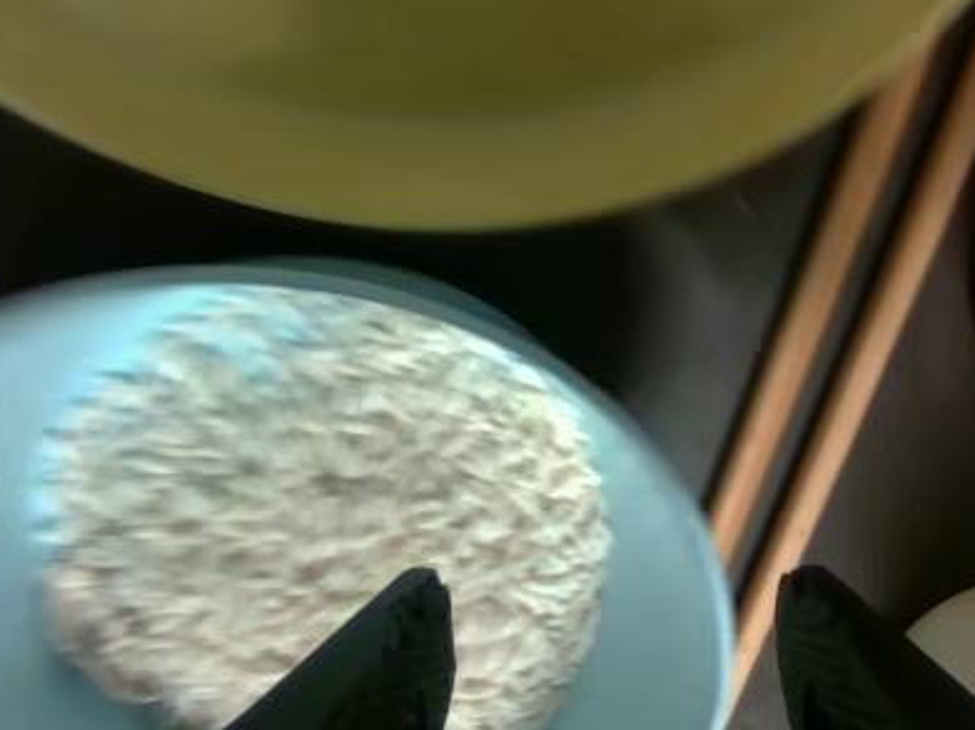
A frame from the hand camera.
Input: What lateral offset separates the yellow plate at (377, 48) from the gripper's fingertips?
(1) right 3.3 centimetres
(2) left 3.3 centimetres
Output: (2)
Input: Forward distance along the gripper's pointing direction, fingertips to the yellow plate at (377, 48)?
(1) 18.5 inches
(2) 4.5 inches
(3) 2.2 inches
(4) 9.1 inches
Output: (3)
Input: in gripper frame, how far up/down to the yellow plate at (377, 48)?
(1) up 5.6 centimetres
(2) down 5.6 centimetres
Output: (1)
